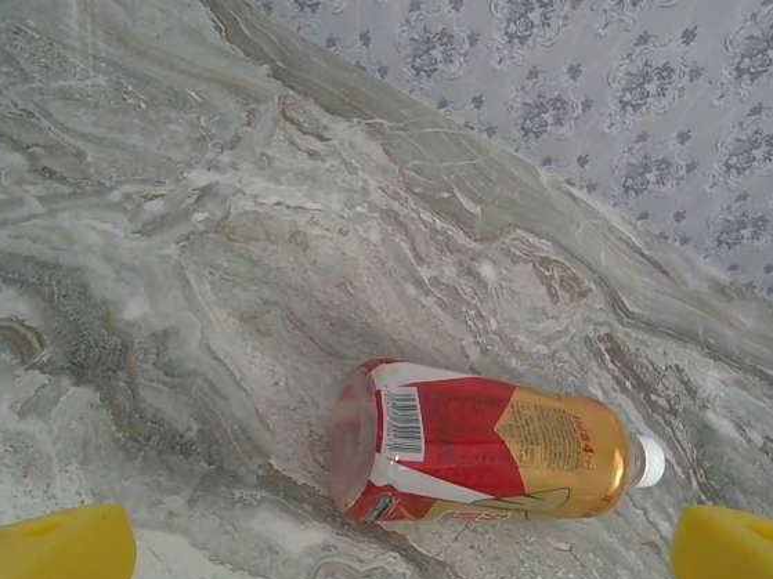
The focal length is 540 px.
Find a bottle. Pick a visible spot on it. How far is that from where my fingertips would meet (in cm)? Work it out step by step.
Where the fingertips would meet: at (401, 536), depth ≈ 9.3 cm
Bottle: at (483, 456), depth ≈ 23.3 cm
Forward = object depth - fingertip depth = 23.3 - 9.3 = 14.0 cm
Right of the fingertips ≈ 3.7 cm
Down from the fingertips ≈ 1.8 cm
Total distance = sqrt(forward^2 + right^2 + down^2) = sqrt(14.0^2 + 3.7^2 + 1.8^2) = 14.6 cm
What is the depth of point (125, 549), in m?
0.09
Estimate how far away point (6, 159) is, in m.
0.29
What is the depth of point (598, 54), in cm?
44.5
